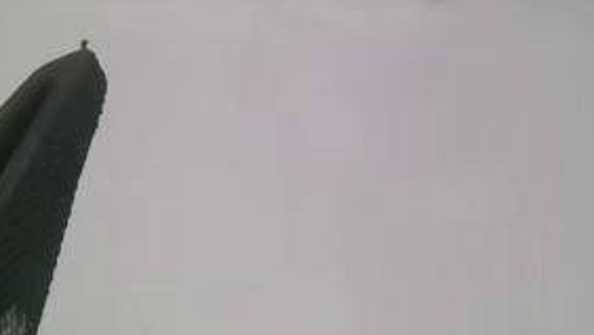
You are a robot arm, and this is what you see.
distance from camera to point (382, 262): 31.7 centimetres
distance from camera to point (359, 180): 35.0 centimetres
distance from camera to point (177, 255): 31.5 centimetres
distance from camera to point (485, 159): 36.4 centimetres
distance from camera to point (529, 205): 34.3 centimetres
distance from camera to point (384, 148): 36.6 centimetres
